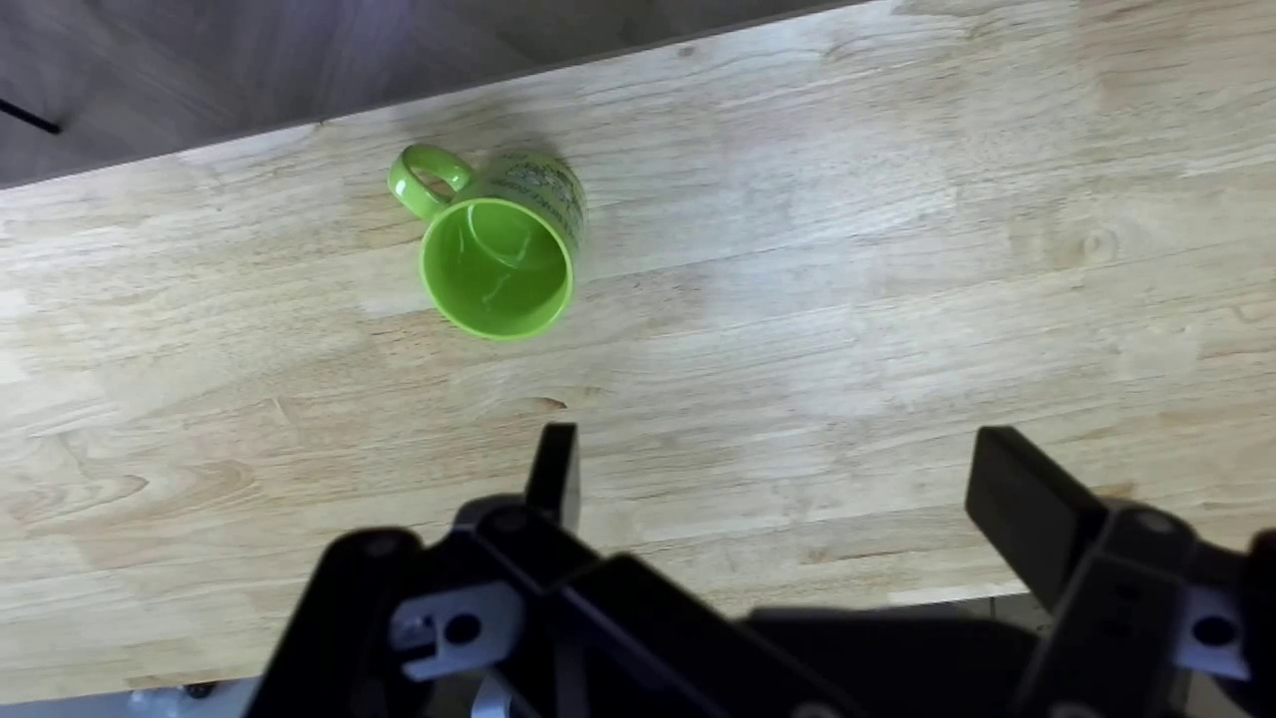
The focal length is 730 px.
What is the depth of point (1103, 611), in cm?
8.8
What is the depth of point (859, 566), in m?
0.65
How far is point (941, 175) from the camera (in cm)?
46.4
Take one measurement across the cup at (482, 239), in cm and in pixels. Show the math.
Physical span ≈ 10.1 cm
Edges: (477, 335), (487, 163)
Apparent span = √((487 - 477)² + (335 - 163)²) = 172 px
